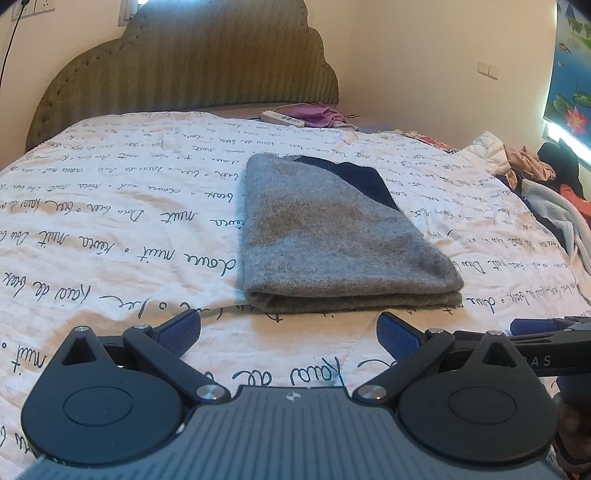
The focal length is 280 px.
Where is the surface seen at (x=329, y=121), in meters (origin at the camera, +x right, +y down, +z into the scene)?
(0.148, -0.484, 0.970)

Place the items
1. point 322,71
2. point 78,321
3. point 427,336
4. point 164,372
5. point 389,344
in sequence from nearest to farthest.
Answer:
1. point 164,372
2. point 427,336
3. point 389,344
4. point 78,321
5. point 322,71

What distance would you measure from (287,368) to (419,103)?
2.17 metres

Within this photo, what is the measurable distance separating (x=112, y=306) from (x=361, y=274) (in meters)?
0.19

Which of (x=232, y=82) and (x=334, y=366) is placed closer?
(x=334, y=366)

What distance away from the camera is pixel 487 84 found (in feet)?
4.39

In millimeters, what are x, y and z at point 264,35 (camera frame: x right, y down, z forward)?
(-136, -1101, 1107)

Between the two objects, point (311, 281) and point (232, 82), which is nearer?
point (311, 281)

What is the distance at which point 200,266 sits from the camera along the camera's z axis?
0.22 m

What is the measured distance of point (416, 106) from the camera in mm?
1732

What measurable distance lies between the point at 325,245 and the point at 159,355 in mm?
185

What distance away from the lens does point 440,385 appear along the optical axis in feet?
0.19

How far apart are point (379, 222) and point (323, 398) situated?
246 millimetres

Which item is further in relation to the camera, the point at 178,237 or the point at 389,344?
the point at 178,237

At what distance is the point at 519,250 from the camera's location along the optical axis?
0.36m

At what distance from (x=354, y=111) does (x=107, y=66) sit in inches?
74.31

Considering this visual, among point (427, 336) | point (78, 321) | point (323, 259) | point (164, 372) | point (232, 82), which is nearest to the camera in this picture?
point (164, 372)

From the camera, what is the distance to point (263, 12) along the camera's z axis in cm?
100.9

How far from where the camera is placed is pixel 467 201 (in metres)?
0.51

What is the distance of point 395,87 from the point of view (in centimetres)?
175.8

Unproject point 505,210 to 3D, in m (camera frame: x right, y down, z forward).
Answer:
(0.496, -0.088, 0.492)

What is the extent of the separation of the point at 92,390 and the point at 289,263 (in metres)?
0.17

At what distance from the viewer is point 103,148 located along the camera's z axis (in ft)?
1.39
